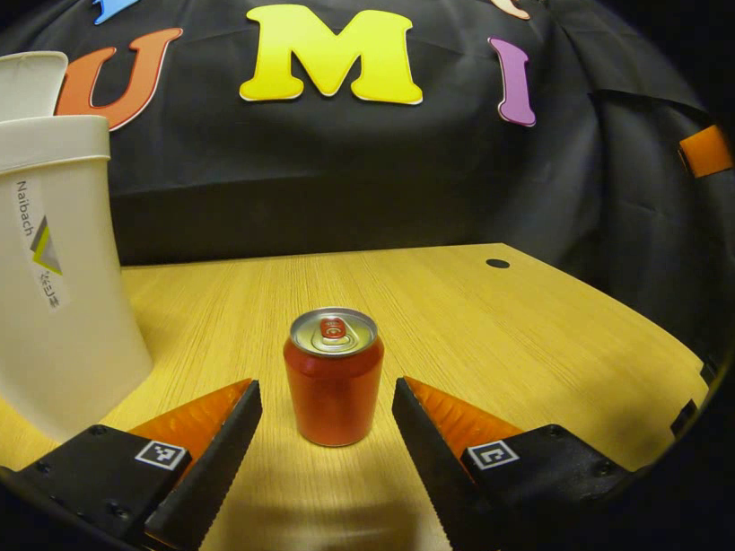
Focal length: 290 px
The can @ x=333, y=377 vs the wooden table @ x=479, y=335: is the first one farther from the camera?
No

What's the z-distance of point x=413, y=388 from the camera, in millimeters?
134 millimeters from the camera.

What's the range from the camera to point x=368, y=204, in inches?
Point x=368, y=204 sits about 21.1 inches away.

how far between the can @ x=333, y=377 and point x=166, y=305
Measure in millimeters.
I'd say 354 millimeters.

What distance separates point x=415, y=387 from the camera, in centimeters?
Close to 13.4 centimeters.

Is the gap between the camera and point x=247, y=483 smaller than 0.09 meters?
No

